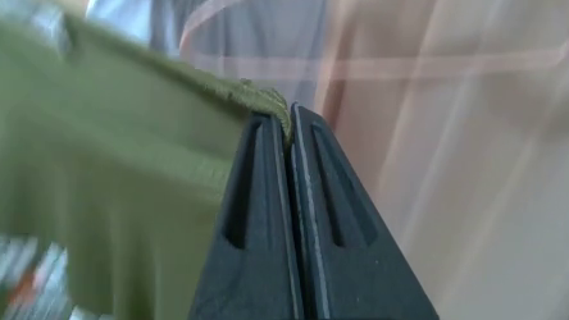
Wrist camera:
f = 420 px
Along the viewing direction, how far away is point (513, 268)?

around 64.8 cm

Report the depth value at point (372, 53).

around 61.9 cm

Tell me which of point (406, 13) and point (432, 232) is more distant from the lens.

point (432, 232)

What's the distance from my viewpoint to point (414, 179)?

around 67.1 cm

Quick one: depth of point (345, 58)?

around 64.3 cm

the depth at point (523, 211)?

around 60.9 cm

